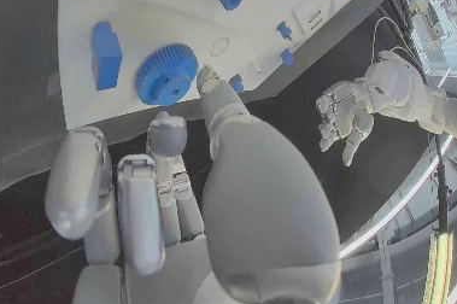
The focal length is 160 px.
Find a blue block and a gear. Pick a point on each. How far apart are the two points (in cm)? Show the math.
Blue block: at (106, 53), depth: about 6.4 cm
Gear: at (165, 77), depth: about 12.3 cm
Gap in the image plane: about 1.6 cm
Depth gap = 12.3 - 6.4 = 5.9 cm
Total distance = sqrt(gap in the image plane^2 + depth gap^2) = sqrt(1.6^2 + 5.9^2) = 6.1 cm
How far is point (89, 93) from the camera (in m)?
0.105
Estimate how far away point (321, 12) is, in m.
0.184
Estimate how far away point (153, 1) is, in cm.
6.7
